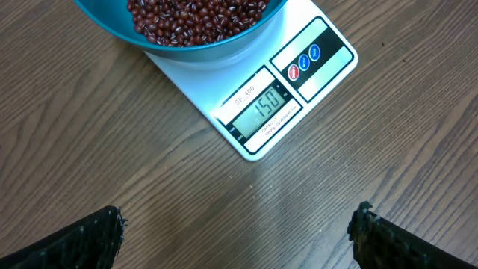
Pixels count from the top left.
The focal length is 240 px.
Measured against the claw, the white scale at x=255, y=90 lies right.
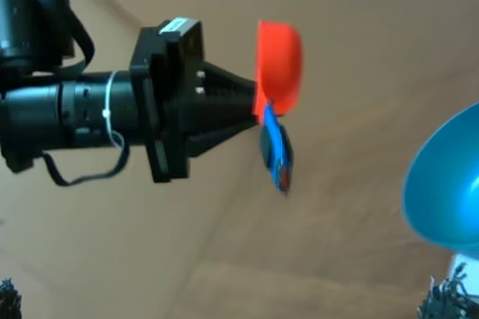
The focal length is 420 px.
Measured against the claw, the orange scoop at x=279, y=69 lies right.
